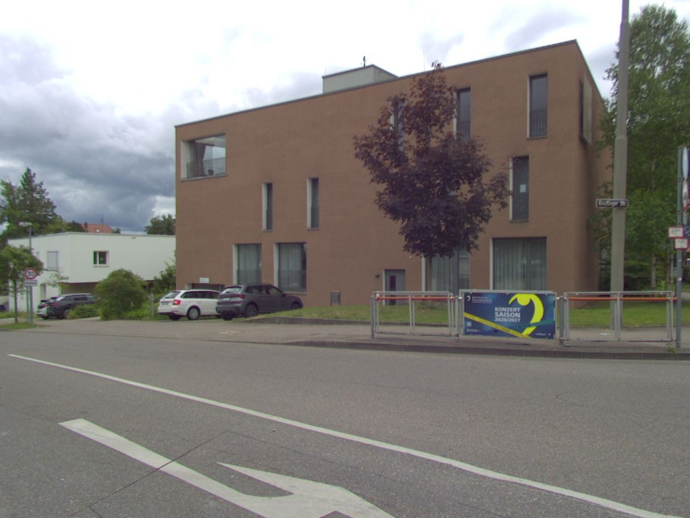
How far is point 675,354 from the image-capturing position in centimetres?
883

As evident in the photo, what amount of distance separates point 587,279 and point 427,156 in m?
10.8

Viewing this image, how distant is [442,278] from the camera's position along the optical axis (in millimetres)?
22699

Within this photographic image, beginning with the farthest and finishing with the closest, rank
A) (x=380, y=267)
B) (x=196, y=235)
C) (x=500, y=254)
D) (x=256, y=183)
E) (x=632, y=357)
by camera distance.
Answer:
(x=196, y=235) > (x=256, y=183) > (x=380, y=267) > (x=500, y=254) > (x=632, y=357)

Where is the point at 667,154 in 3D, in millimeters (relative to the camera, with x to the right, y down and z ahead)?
(12094, -3806, 18696)

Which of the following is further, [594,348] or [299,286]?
[299,286]

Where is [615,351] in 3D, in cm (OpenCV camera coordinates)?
(499, 165, 919)

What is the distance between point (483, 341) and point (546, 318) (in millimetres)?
1543

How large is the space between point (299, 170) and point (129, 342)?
13395 mm

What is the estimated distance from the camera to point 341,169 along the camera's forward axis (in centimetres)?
2492

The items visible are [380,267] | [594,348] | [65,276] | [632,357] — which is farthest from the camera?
[65,276]

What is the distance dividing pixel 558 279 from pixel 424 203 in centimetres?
659

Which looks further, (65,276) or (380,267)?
(65,276)

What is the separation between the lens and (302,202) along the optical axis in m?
26.2

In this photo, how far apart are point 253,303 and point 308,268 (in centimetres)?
522

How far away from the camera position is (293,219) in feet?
87.1

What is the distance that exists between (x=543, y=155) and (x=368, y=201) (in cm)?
805

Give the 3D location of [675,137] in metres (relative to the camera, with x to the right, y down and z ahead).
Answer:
(11.86, -4.20, 17.91)

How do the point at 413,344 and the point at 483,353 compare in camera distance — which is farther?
the point at 413,344

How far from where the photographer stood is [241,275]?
95.9 ft

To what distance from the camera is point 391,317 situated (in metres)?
15.5

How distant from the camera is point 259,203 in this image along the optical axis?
27872mm

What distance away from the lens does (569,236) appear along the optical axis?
19.1m
